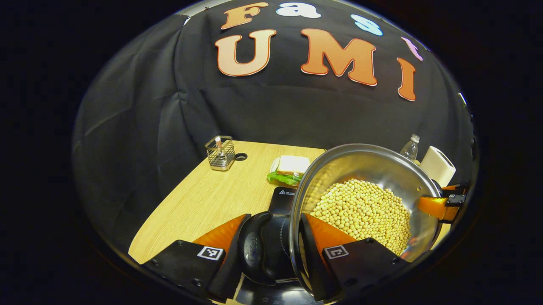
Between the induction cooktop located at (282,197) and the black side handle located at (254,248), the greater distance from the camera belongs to the induction cooktop.
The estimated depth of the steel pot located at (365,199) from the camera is 18 cm.
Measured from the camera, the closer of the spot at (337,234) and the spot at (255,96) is the spot at (337,234).
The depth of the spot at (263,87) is 49 cm.
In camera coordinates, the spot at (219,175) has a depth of 39 cm.
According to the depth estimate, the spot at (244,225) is 11 cm from the camera.
